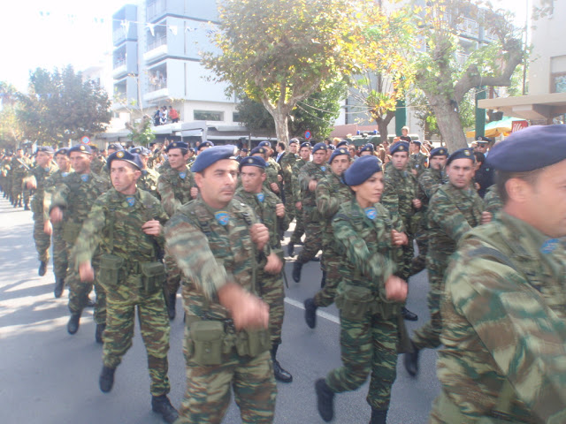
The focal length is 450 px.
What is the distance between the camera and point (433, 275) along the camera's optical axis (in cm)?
421

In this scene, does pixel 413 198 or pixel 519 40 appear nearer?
pixel 413 198

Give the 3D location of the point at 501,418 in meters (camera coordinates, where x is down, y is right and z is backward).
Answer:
(0.68, 0.72, -1.47)

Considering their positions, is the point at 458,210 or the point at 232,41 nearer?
the point at 458,210

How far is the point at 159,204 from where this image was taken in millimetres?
3977

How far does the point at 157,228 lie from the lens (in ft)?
12.3

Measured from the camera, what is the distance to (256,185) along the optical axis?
4598 millimetres

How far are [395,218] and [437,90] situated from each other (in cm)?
893

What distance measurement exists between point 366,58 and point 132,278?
518 inches

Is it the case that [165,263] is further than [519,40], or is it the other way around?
[519,40]

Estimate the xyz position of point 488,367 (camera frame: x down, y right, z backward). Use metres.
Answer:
(0.52, 0.68, -1.49)

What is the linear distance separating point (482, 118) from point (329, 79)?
23.4 feet

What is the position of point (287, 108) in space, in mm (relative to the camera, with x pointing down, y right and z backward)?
(-3609, 169, -15547)

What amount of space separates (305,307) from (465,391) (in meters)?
3.56

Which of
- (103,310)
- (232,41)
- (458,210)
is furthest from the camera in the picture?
(232,41)

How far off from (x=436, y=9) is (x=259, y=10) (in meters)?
4.87

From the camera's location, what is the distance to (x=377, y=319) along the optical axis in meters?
3.11

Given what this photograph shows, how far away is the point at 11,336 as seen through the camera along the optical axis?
5.20m

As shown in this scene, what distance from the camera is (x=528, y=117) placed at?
36.3 ft

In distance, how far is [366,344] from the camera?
121 inches

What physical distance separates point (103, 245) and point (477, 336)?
3293mm

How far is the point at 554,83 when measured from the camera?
13922mm

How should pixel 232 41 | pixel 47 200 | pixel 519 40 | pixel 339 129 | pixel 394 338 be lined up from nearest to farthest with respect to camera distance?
pixel 394 338 → pixel 47 200 → pixel 519 40 → pixel 232 41 → pixel 339 129
